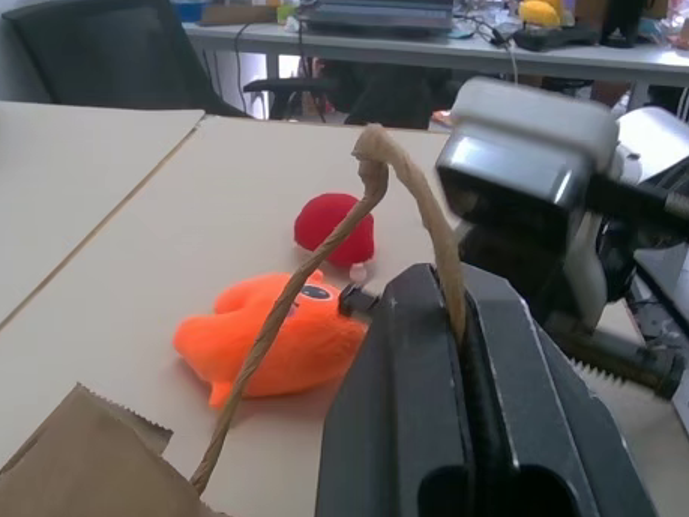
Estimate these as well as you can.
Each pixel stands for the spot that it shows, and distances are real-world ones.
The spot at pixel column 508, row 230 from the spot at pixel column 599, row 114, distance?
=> 0.045 m.
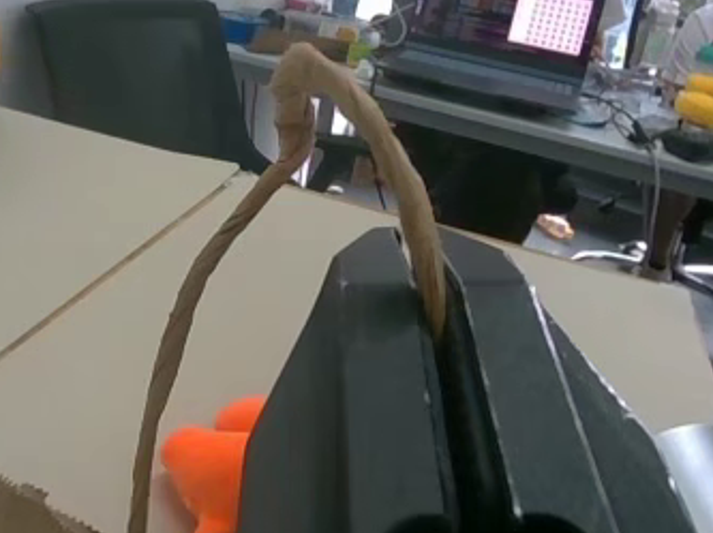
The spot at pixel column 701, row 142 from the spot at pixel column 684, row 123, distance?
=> 0.115 m.
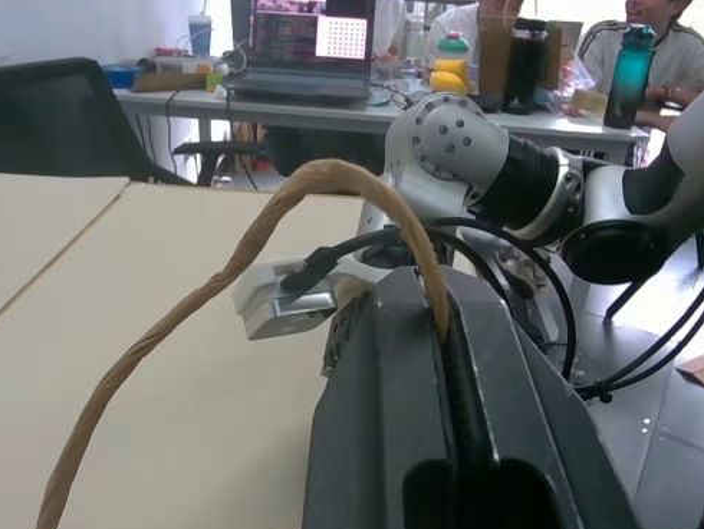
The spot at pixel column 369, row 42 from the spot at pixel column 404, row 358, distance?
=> 1.457 m.
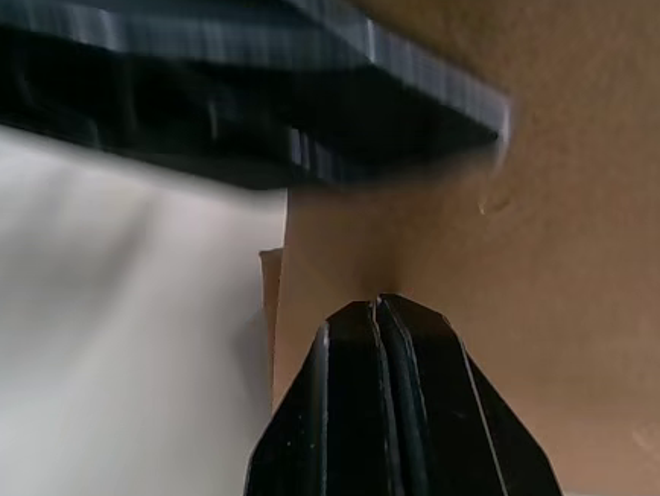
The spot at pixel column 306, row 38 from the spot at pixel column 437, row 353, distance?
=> 0.040 m.
